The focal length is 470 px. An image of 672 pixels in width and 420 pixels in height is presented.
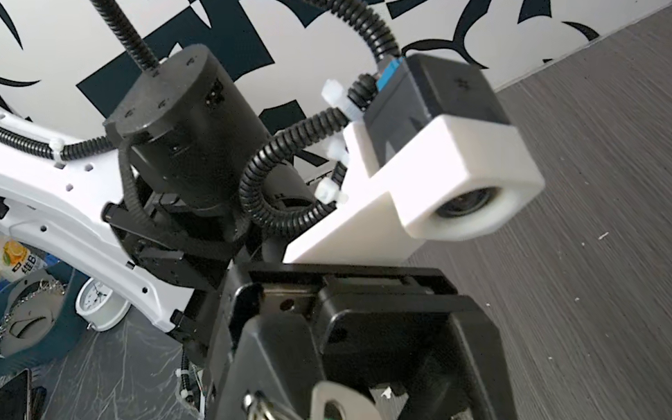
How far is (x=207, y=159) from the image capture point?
0.669 feet

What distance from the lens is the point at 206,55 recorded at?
0.660 ft

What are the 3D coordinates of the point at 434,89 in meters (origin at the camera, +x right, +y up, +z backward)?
(0.025, 0.031, -0.133)

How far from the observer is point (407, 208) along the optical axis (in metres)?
0.139

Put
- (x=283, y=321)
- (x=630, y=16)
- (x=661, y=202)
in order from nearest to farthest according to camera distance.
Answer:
(x=283, y=321) → (x=661, y=202) → (x=630, y=16)

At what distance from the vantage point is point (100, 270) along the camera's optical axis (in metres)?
0.429

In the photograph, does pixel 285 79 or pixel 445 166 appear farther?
pixel 285 79

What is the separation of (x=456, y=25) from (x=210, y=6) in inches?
13.26

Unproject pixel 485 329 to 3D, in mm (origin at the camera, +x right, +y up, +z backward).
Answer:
(55, -43, -194)

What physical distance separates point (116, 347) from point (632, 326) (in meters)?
0.629

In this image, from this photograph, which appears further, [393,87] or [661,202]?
[661,202]

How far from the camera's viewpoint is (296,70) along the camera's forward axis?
67.0cm

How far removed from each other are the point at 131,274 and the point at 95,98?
32.6cm

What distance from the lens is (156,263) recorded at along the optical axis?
28.5cm

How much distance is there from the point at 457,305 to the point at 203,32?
535 millimetres

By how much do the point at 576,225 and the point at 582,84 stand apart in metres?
0.195

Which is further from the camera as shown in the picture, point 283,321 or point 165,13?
point 165,13

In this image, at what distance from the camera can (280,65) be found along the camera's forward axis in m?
0.660

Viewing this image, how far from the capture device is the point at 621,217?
1.637ft

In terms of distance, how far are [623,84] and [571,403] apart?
1.143ft

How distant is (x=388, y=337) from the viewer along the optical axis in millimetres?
182

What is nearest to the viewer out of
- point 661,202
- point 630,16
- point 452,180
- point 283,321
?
point 452,180

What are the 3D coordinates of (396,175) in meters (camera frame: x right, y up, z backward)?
(0.016, 0.010, -0.141)
